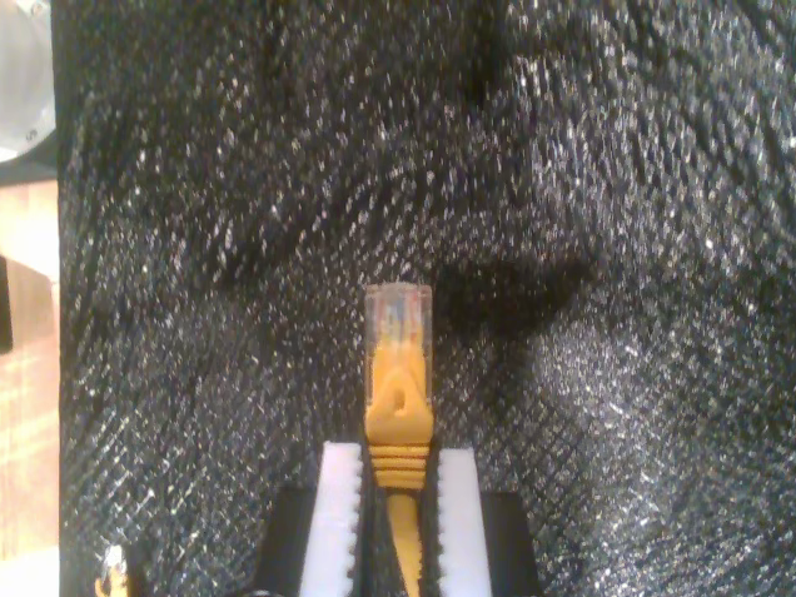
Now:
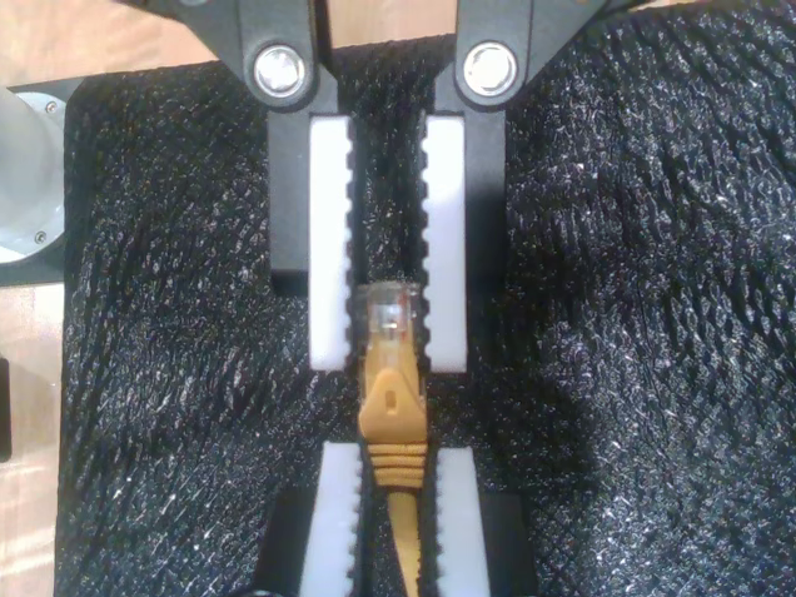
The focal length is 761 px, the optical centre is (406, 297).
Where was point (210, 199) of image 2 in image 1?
[194, 66]
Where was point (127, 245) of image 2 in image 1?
[115, 118]
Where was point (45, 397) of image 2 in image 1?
[44, 290]
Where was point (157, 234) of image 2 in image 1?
[144, 105]
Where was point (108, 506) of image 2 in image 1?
[109, 368]
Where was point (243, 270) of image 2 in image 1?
[230, 135]
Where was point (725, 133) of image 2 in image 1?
out of view
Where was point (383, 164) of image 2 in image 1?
[363, 23]
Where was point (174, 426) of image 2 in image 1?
[170, 287]
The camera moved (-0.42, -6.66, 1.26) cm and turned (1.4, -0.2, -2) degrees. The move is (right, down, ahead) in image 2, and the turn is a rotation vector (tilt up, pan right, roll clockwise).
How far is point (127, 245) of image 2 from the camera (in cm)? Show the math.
In image 1: (115, 118)
Lens distortion: small
With the camera's turn undone = (115, 118) rotated by (-1.4, 0.2, 2) degrees = (126, 128)
Shift in y = 128 − 245 = -117 px
Pixels from centre = 128 − 297 = -169 px
Depth = (focal length × move down − pixels from centre × move ahead) / shift = (761 × (-6.66) − (-169) × 1.26) / (-117) = (-5068.26 − (-212.94)) / (-117) = -4855.32 / (-117) = 41.5 cm
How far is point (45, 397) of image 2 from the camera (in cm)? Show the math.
In image 1: (44, 290)
Lens distortion: small
With the camera's turn undone = (44, 290) rotated by (-1.4, 0.2, 2) degrees = (47, 296)
Shift in y = 296 − 397 = -101 px
Pixels from centre = 296 − 297 = -1 px
Depth = (focal length × move down − pixels from centre × move ahead) / shift = (761 × (-6.66) − (-1) × 1.26) / (-101) = (-5068.26 − (-1.26)) / (-101) = -5067 / (-101) = 50.2 cm
